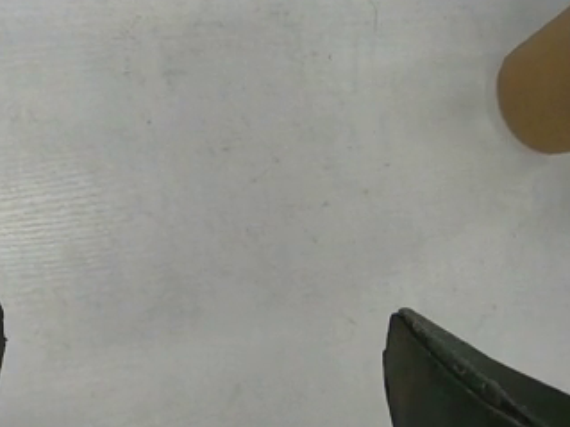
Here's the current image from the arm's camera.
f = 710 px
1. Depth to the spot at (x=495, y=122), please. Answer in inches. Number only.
16.3
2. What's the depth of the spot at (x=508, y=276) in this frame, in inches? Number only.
15.8
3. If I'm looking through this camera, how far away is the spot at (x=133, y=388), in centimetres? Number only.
31.8
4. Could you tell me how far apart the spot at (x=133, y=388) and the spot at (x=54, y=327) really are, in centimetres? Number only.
4.6
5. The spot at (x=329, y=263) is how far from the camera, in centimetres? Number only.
36.4
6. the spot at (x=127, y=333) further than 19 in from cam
no
